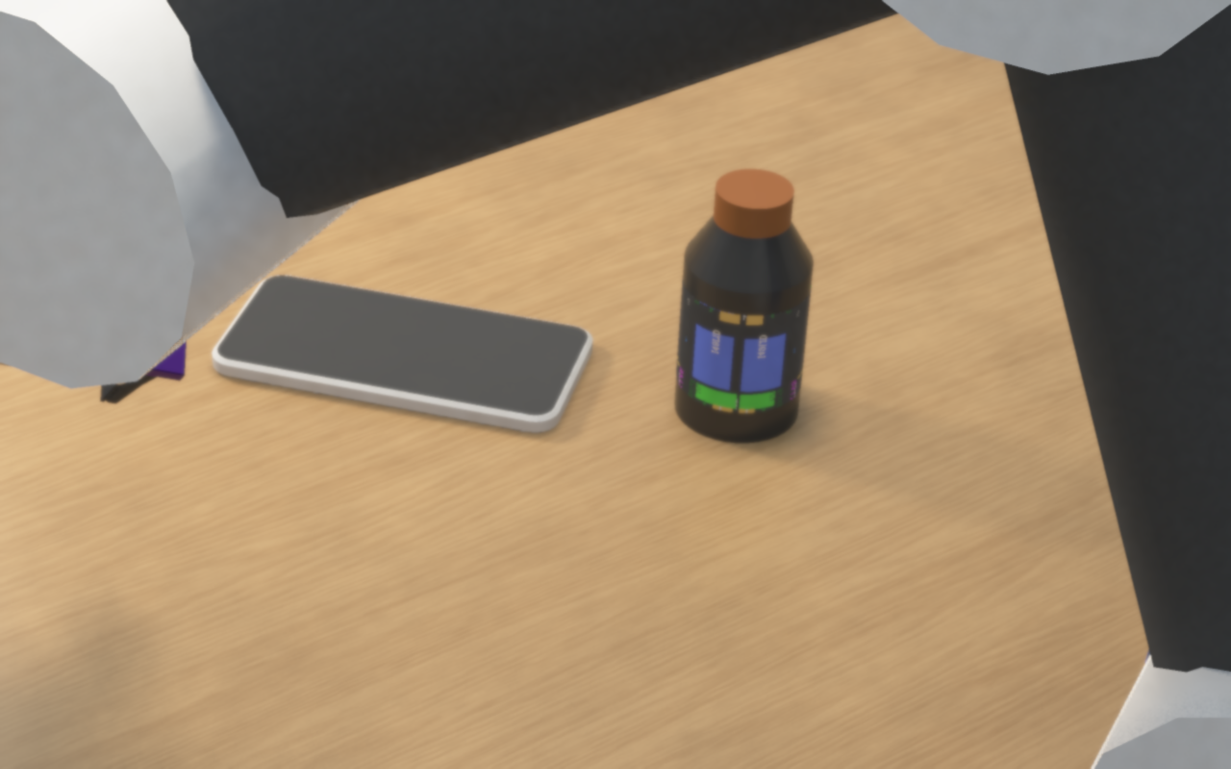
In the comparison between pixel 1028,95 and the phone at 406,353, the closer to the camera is pixel 1028,95.
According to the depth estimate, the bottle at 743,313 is ninety-two centimetres from the camera.
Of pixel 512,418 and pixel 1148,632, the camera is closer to pixel 1148,632.
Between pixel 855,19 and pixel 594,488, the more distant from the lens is pixel 594,488.
